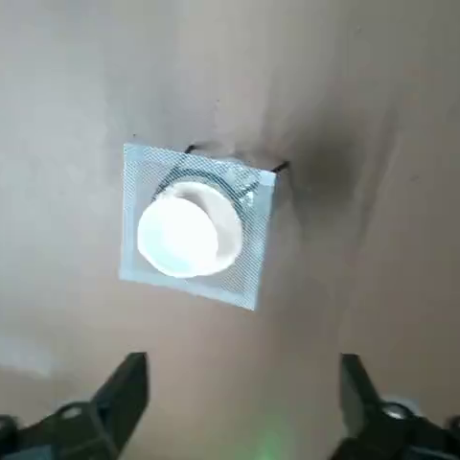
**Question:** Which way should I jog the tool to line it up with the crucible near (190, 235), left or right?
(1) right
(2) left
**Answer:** 2

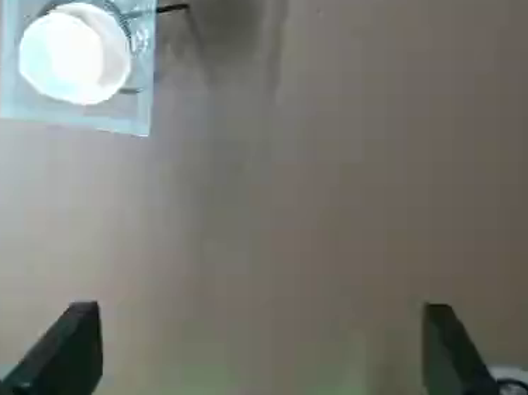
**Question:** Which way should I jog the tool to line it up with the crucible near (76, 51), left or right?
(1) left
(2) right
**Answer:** 1

